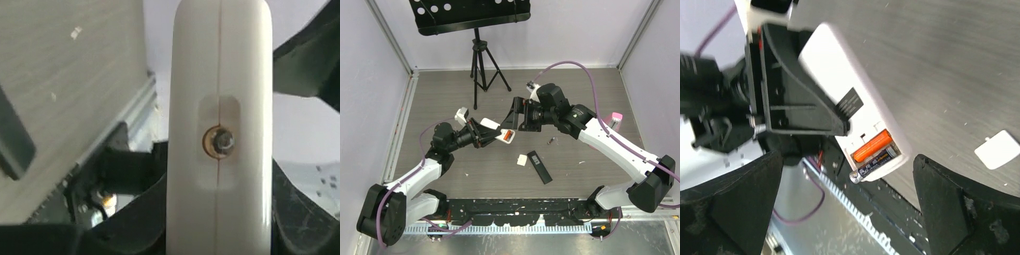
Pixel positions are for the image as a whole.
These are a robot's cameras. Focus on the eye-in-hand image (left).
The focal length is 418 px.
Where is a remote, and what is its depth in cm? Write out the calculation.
Location: (220, 110)
Edge pixels: (169, 148), (272, 149)
Span in the image = sqrt((272 - 169)**2 + (149 - 148)**2) = 103 px
Actual span ~ 1.8 cm
Distance from the camera = focal length * actual span / span in the image = 418 * 1.8 / 103 = 7.3 cm
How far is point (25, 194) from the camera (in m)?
0.397
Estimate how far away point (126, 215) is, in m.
0.086
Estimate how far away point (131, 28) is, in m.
0.690
